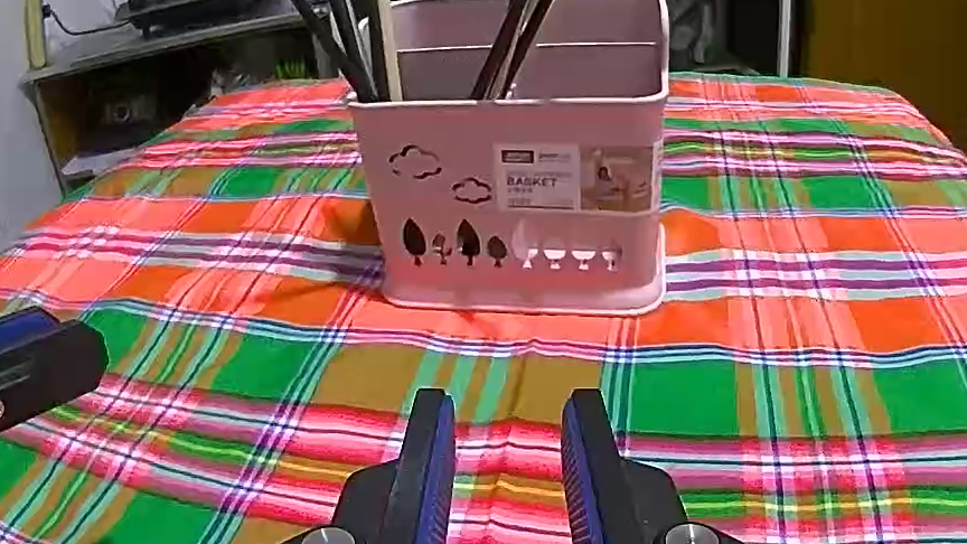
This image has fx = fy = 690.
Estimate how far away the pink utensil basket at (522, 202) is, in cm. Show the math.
Actual size ≈ 13.9 cm
Opposite edges: (360, 151), (660, 151)
Size in pixels = 660 - 360 = 300 px
Distance from the camera = focal length × actual size / size in pixels = 690 × 13.9 / 300 = 32.0 cm
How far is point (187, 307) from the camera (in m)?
0.359
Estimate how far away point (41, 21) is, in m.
1.276
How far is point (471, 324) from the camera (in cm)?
33.6
